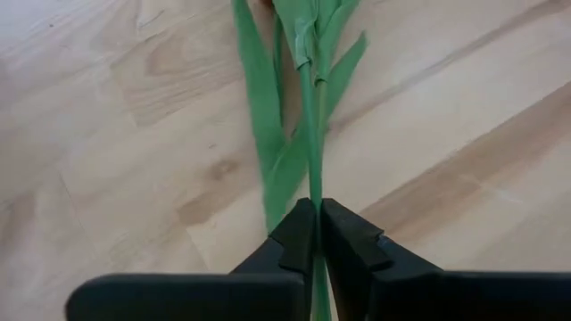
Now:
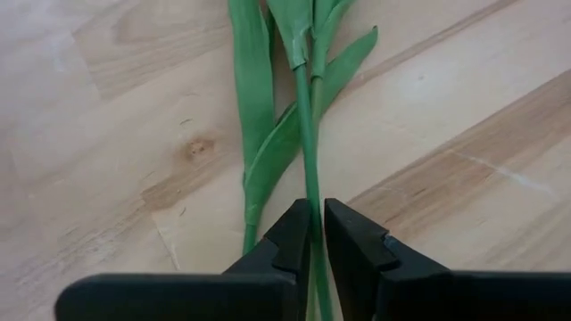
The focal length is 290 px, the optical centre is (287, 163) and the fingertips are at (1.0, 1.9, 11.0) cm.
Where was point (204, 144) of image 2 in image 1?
[230, 166]
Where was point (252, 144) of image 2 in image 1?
[268, 164]
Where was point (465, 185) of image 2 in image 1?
[454, 199]
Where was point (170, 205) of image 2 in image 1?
[203, 220]
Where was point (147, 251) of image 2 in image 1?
[184, 261]
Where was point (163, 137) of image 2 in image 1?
[194, 160]
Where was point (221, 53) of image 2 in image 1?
[240, 85]
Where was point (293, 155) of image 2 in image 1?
[304, 173]
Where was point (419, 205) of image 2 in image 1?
[416, 217]
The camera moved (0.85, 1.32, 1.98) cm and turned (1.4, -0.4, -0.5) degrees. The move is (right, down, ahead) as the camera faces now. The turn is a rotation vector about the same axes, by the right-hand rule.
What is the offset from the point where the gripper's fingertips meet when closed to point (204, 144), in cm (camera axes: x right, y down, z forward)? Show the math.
Same point in image 1: (230, 166)
Lens distortion: small
Corrected for the turn = (230, 166) rotated by (-1.4, 0.4, 0.5) degrees = (232, 173)
Shift in y = 173 - 144 = 29 px
Pixels from centre = 173 - 163 = 10 px
Depth = (focal length * move down - pixels from centre * move ahead) / shift = (290 * 1.32 - 10 * 1.98) / 29 = (382.8 - 19.8) / 29 = 363 / 29 = 12.5 cm
Right of the camera = (x - centre x) * depth / focal length = (204 - 287) * 12.5 / 290 = -3.6 cm
Down from the camera = (y - centre y) * depth / focal length = (144 - 163) * 12.5 / 290 = -0.8 cm
Offset = (right, down, depth) - fingertips = (-3.6, -0.8, 12.5) - (1.0, 1.9, 11.0) = (-4.6, -2.7, 1.5) cm
Between the fingers? no
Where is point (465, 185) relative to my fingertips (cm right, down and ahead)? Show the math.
Same point in image 1: (454, 199)
Lens distortion: small
Corrected for the turn = (454, 199) rotated by (-1.4, 0.4, 0.5) degrees = (457, 208)
Shift in y = 208 - 185 = 23 px
Pixels from centre = 208 - 163 = 45 px
Depth = (focal length * move down - pixels from centre * move ahead) / shift = (290 * 1.32 - 45 * 1.98) / 23 = (382.8 - 89.1) / 23 = 293.7 / 23 = 12.8 cm
Right of the camera = (x - centre x) * depth / focal length = (465 - 287) * 12.8 / 290 = 7.9 cm
Down from the camera = (y - centre y) * depth / focal length = (185 - 163) * 12.8 / 290 = 1.0 cm
Offset = (right, down, depth) - fingertips = (7.9, 1.0, 12.8) - (1.0, 1.9, 11.0) = (6.9, -0.9, 1.8) cm
Between the fingers? no
